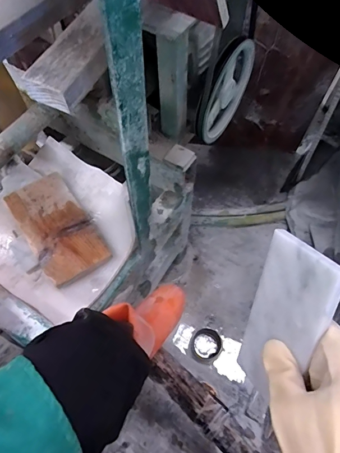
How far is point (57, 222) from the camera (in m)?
0.72
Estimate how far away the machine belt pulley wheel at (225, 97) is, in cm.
72.6
